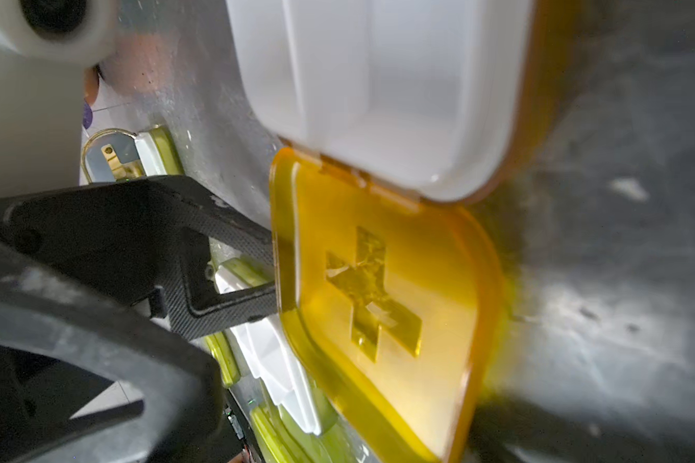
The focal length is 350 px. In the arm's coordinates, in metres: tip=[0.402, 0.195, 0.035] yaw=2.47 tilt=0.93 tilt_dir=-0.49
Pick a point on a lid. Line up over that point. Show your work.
Lid: pixel (405, 324)
Where the gripper would land: (404, 367)
Offset right in the picture: about 0.006 m
Offset up in the picture: about 0.033 m
Picture right, in the arm's axes = (cos(yaw), sin(yaw)) = (cos(2.47), sin(2.47)) = (-0.783, 0.622)
Picture up, in the arm's axes = (-sin(yaw), cos(yaw)) = (-0.622, -0.783)
Move = offset right * picture right + offset up * picture up = 0.006 * (-0.783, 0.622) + 0.033 * (-0.622, -0.783) = (-0.025, -0.022) m
New position = tip + move = (0.402, 0.195) + (-0.025, -0.022) = (0.377, 0.173) m
Length of the move = sqrt((-0.025)^2 + (-0.022)^2) = 0.033 m
Already lined up (within 0.02 m)? 0.033 >= 0.02, so no
